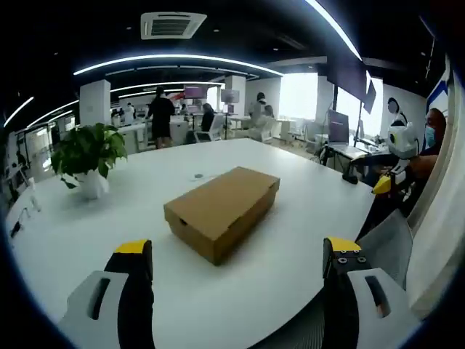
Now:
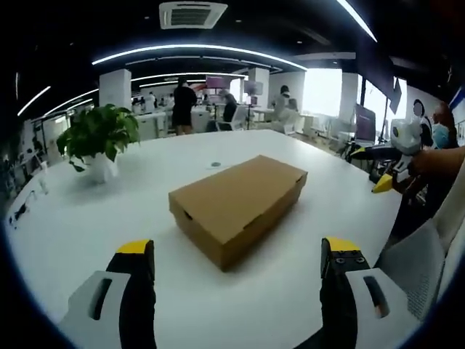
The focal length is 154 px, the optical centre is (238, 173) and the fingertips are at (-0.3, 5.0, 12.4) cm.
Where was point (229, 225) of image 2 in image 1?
[217, 225]
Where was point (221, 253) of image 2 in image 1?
[213, 249]
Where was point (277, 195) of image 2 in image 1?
[253, 200]
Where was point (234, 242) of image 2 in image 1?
[222, 239]
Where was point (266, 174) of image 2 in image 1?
[244, 184]
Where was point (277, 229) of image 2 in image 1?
[256, 228]
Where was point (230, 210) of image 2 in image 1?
[217, 214]
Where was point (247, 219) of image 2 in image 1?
[230, 220]
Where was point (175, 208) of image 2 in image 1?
[170, 217]
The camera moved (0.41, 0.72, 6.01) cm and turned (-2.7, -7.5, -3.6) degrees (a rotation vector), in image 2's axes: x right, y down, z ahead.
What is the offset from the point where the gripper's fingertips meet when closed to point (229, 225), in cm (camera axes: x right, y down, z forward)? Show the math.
In image 1: (217, 225)
Lens distortion: small
Without the rotation = (217, 225) rotated by (2.7, 7.5, 3.6) degrees = (235, 216)
Shift in y = 216 - 225 = -9 px, too small to triangulate
Estimated depth ≈ 21.0 cm
Right of the camera ≈ -1.2 cm
Down from the camera ≈ 7.4 cm
Offset = (right, down, depth) - fingertips = (-1.2, 7.4, 21.0) - (-0.3, 5.0, 12.4) = (-0.9, 2.4, 8.6) cm
Would the fingertips close on that exact spot? no
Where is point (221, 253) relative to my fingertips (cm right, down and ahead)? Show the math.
In image 1: (213, 249)
Lens distortion: small
Without the rotation = (213, 249) rotated by (2.7, 7.5, 3.6) degrees = (229, 238)
Shift in y = 238 - 253 = -15 px
Pixels from centre = 238 - 173 = 65 px
Depth = (focal length · move down - pixels from centre · move ahead) / shift = (154 · 0.72 - 65 · 6.01) / (-15) = (110.88 - 390.65) / (-15) = -279.77 / (-15) = 18.7 cm
Right of the camera ≈ -2.2 cm
Down from the camera ≈ 10.8 cm
Offset = (right, down, depth) - fingertips = (-2.2, 10.8, 18.7) - (-0.3, 5.0, 12.4) = (-1.9, 5.8, 6.3) cm
Would the fingertips close on that exact spot? no
